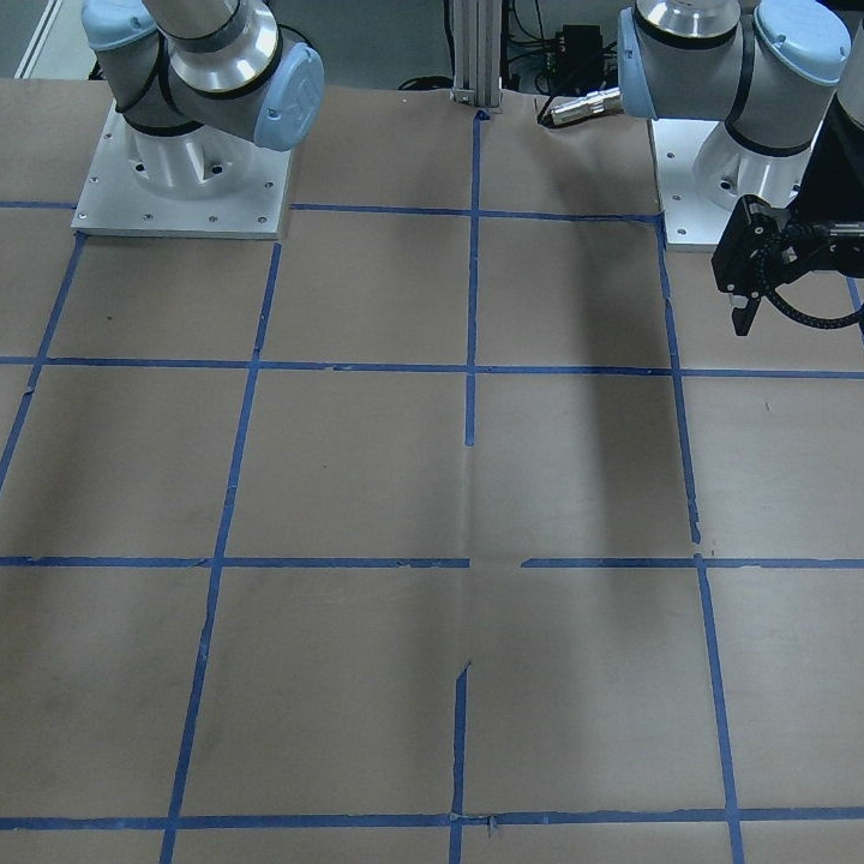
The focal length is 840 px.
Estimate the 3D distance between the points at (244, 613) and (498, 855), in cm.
32.9
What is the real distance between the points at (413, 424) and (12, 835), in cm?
52.0
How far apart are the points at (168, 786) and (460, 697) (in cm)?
26.5
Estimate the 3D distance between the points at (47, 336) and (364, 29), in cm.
168.8
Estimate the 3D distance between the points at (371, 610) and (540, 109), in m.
0.751
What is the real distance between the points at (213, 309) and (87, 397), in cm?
17.1
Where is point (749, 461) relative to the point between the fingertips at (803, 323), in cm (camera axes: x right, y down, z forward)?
4.8, 10.8, 33.6
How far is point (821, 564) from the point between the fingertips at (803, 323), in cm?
36.2
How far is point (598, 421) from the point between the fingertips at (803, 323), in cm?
37.3
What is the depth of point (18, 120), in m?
1.141
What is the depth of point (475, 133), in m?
1.160
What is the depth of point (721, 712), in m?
0.791
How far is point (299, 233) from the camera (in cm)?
105.6
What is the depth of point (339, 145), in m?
1.145
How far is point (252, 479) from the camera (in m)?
0.893
